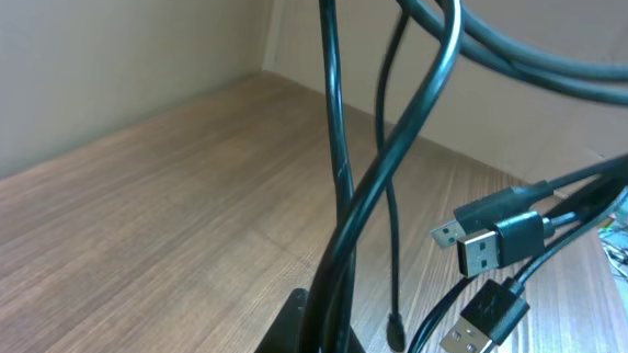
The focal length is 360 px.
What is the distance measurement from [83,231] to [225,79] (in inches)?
18.90

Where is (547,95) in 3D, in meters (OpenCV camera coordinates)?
(0.445, -0.154, 0.671)

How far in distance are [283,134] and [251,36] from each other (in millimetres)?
285

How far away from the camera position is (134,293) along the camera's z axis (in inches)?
14.11

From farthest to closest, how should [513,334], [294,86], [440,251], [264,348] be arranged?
[294,86] > [440,251] > [513,334] > [264,348]

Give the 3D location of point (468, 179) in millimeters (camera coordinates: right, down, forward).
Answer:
(305, 6, 699)

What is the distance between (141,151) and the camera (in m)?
0.538

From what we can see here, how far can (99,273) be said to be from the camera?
0.367 metres

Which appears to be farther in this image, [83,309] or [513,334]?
[513,334]

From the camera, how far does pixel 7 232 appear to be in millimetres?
380

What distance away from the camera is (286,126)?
700 millimetres

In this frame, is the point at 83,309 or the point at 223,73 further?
the point at 223,73

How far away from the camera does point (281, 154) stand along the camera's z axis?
0.619 metres

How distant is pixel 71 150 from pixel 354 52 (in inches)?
22.77

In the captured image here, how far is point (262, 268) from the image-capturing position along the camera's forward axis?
1.377ft

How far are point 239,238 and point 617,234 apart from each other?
95.62 inches

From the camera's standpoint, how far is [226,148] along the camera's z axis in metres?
0.596

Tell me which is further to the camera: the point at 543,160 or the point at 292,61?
the point at 292,61

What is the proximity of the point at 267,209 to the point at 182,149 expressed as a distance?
0.600 ft

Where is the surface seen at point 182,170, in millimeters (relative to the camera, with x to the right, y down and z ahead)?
(-195, -9, 528)

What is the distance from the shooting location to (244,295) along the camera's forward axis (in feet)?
1.263

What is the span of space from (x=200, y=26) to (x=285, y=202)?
14.79 inches

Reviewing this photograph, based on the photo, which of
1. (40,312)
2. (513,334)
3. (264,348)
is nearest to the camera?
(264,348)
